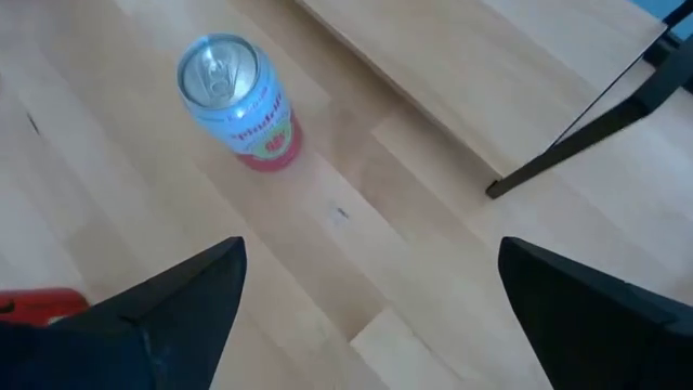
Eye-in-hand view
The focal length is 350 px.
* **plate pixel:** no plate visible
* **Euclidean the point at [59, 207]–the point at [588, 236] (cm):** 49.1
